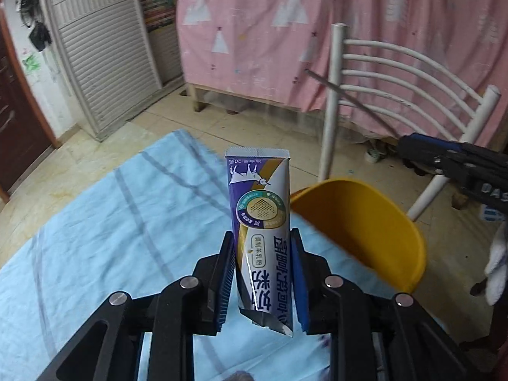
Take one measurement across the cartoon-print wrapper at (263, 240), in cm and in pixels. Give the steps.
Actual size ≈ 2.5 cm
Edge pixels: (235, 241), (289, 240)
Size in the image = √((289 − 235)² + (241 − 240)²) = 54 px
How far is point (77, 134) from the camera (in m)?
1.77
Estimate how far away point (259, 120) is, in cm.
160.3
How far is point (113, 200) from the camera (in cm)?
23.1
